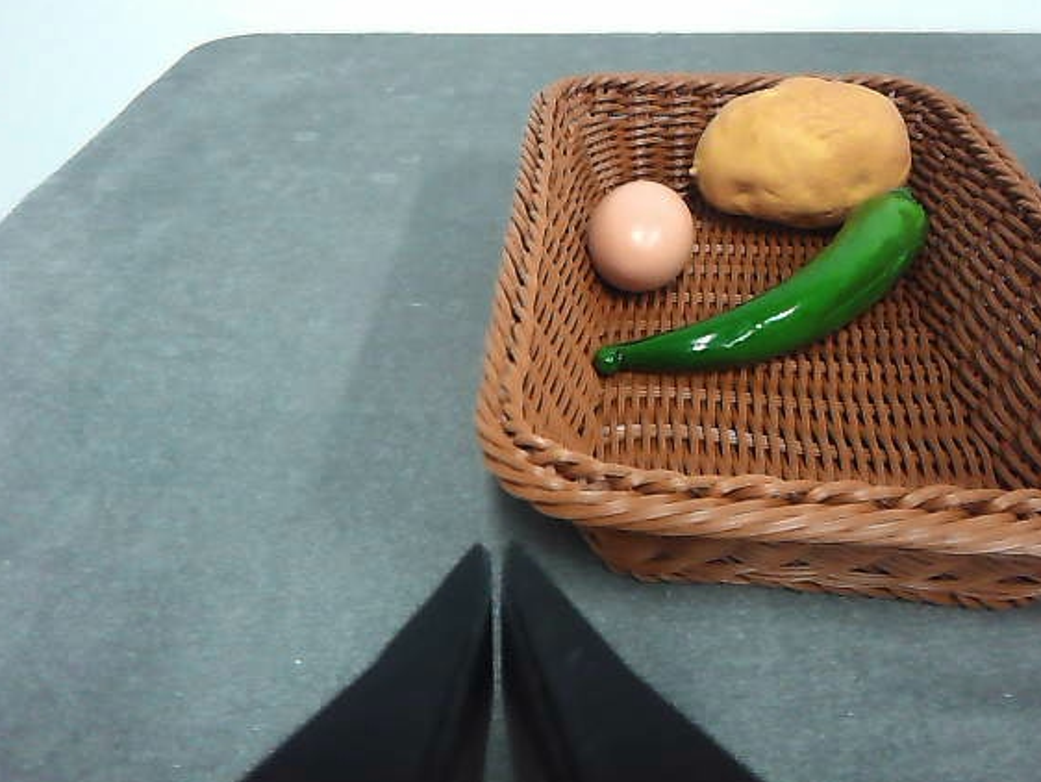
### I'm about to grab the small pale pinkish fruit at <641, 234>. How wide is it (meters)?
About 0.042 metres.

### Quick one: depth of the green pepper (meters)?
About 0.305 metres.

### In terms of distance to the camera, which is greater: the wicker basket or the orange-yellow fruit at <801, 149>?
The orange-yellow fruit.

